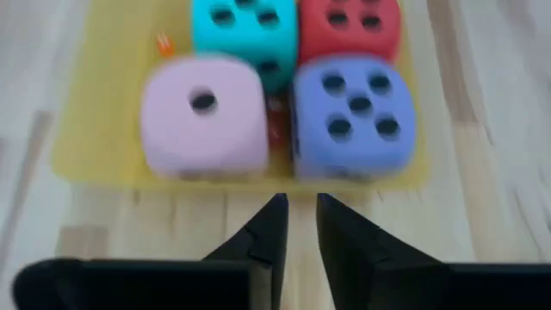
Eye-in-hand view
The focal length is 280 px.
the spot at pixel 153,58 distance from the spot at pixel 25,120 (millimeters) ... 125
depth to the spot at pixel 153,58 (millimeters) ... 277
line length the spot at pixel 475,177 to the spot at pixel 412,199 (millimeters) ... 70
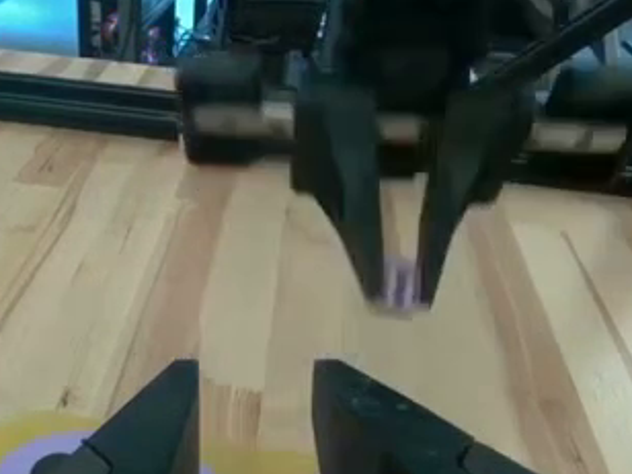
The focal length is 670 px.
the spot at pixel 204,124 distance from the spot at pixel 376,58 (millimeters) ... 75
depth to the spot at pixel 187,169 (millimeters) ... 561
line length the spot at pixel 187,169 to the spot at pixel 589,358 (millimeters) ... 330
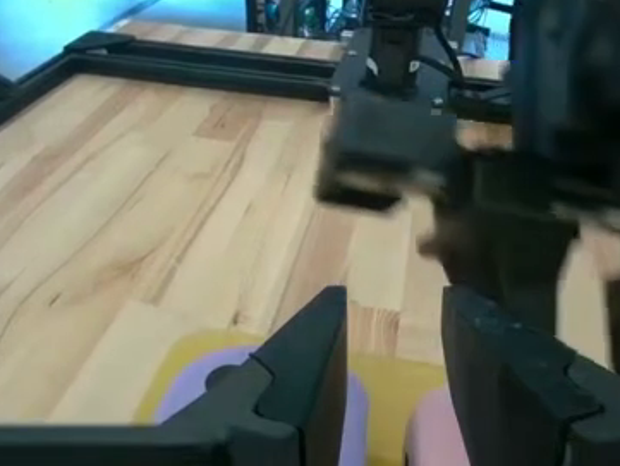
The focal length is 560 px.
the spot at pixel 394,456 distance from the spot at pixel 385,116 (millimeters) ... 165
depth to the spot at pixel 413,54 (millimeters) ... 559
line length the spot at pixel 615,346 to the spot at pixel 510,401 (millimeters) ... 138
